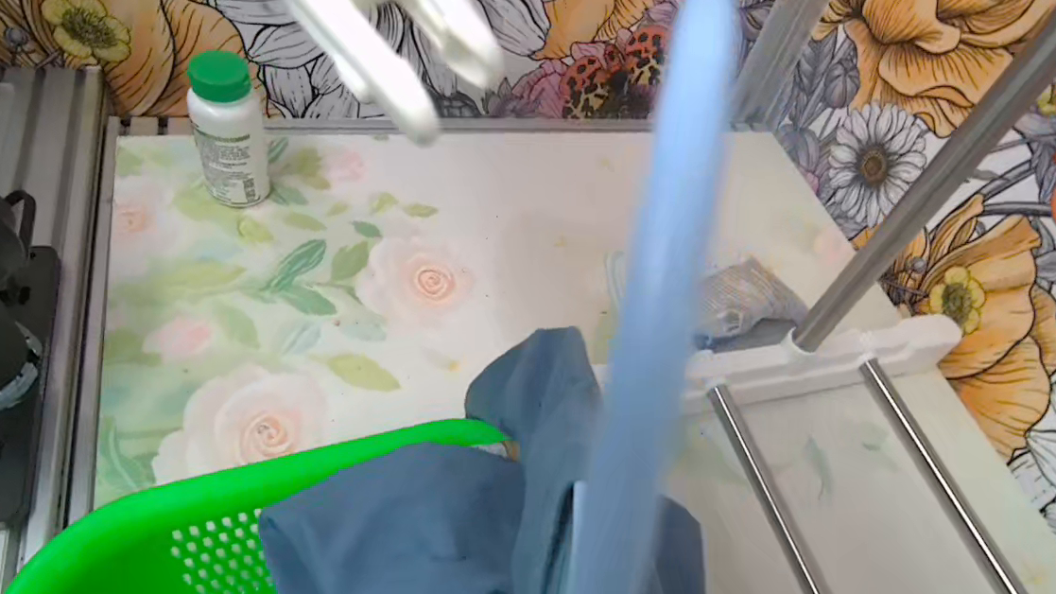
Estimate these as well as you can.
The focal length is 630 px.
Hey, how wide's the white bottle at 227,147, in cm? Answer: about 5.0 cm
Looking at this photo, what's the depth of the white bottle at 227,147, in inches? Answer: about 18.7 in
